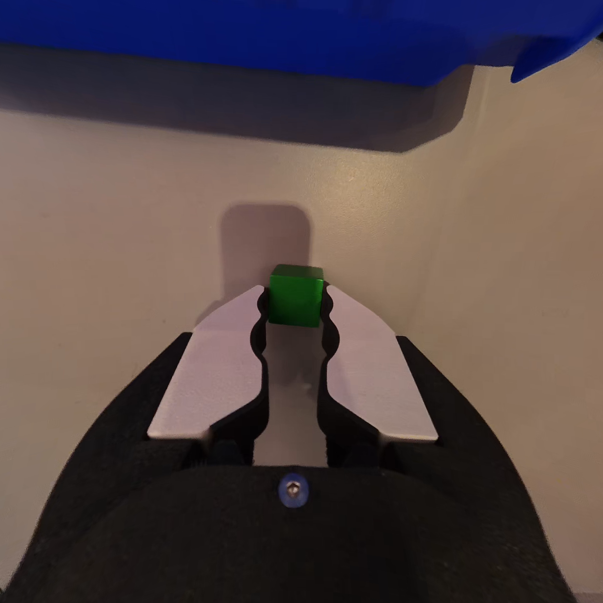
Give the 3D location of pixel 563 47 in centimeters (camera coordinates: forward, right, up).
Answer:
(7.4, 7.1, 6.9)

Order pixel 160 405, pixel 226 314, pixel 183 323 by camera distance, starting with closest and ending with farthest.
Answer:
pixel 160 405 → pixel 226 314 → pixel 183 323

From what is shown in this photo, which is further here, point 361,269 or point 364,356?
point 361,269

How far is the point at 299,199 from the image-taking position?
137 millimetres

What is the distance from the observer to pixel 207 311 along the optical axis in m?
0.16

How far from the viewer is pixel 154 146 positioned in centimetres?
13.0

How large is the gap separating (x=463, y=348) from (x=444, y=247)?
6.3cm

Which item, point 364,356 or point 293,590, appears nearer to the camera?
point 293,590

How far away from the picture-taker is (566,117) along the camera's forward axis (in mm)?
122

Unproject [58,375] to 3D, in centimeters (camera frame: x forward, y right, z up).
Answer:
(17.5, -16.4, -5.0)

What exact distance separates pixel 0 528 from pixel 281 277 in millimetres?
354

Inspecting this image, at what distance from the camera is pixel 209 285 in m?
0.15

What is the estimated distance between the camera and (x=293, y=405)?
17.7cm

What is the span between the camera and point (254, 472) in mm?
51

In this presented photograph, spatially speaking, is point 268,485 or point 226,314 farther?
point 226,314

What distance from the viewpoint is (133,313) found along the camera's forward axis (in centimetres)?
15.9

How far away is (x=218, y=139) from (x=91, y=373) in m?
0.17

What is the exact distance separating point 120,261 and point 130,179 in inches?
1.77

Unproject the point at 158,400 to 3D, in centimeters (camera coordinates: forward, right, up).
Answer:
(6.9, -3.8, -2.6)

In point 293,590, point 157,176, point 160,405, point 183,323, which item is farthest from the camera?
point 183,323

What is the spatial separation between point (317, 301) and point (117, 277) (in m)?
0.12

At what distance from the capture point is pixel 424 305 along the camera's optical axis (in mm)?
152

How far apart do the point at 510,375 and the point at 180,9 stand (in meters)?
0.23
